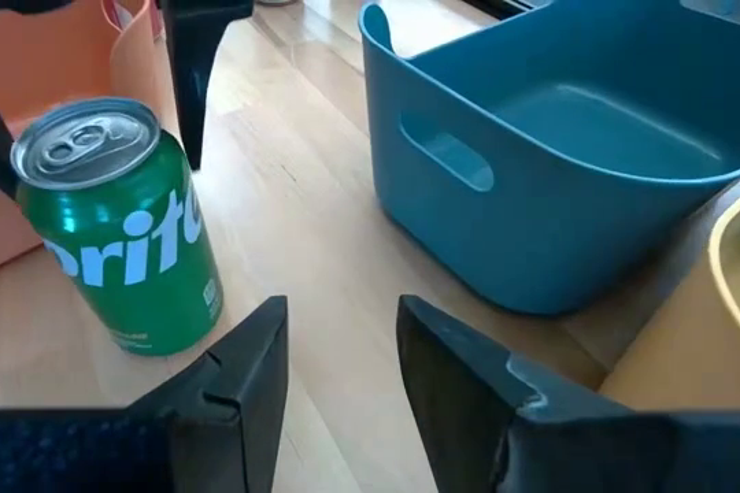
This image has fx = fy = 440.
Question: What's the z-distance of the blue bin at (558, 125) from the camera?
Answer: The distance from the camera to the blue bin at (558, 125) is 36 cm.

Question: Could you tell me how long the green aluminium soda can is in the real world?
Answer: The estimate for the length of the green aluminium soda can is 13 cm.

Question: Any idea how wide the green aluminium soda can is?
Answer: The estimated width of the green aluminium soda can is 6 cm.

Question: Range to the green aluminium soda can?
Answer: The range from the camera to the green aluminium soda can is 15 cm.

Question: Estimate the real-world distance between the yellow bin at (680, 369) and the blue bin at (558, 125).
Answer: A straight line from the yellow bin at (680, 369) to the blue bin at (558, 125) would be 27 cm long.

